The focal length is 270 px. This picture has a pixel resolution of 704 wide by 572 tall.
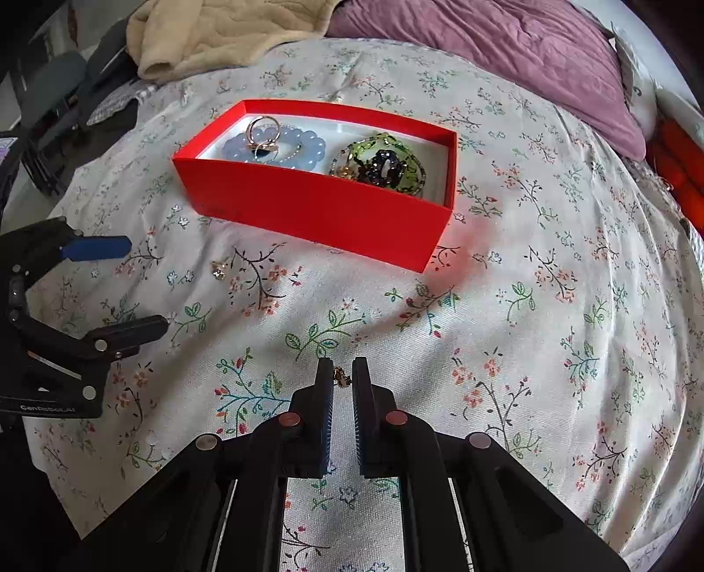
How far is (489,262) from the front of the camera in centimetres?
17.9

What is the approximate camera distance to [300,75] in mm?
315

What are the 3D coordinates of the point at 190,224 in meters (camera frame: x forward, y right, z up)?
(0.192, -0.127, 0.061)

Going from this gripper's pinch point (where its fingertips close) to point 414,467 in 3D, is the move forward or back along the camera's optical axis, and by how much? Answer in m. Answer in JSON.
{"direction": "back", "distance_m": 0.074}

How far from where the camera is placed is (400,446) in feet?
0.22

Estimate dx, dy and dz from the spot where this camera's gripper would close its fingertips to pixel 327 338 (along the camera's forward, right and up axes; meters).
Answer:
(0.029, -0.011, 0.013)

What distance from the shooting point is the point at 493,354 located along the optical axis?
148 mm

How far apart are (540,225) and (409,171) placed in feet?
0.48

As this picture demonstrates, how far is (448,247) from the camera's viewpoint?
0.19 m

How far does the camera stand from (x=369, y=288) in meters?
0.17

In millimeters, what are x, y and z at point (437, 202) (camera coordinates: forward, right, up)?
(154, 57, 59)

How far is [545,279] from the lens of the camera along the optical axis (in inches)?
6.92

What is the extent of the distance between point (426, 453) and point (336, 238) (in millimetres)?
143

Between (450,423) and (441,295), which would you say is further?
(441,295)

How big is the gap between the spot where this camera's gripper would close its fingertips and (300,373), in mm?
34

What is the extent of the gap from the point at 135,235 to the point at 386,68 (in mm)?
395

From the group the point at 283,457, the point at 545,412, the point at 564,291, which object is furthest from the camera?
the point at 564,291

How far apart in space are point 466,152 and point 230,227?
0.804 feet

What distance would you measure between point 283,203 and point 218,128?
109mm

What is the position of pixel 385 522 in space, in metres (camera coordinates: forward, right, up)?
(0.107, 0.021, -0.120)

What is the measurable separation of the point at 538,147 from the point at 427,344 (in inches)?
12.86

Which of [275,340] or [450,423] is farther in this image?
[275,340]

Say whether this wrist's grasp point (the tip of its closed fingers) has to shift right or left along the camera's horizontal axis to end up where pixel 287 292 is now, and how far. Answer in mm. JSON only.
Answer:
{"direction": "left", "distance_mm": 37}

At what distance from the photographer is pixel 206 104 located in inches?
12.66

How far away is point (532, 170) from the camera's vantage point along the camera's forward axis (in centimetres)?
23.3

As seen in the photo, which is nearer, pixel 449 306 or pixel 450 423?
pixel 450 423

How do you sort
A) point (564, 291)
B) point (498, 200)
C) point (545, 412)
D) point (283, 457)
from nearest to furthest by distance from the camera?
1. point (283, 457)
2. point (545, 412)
3. point (564, 291)
4. point (498, 200)
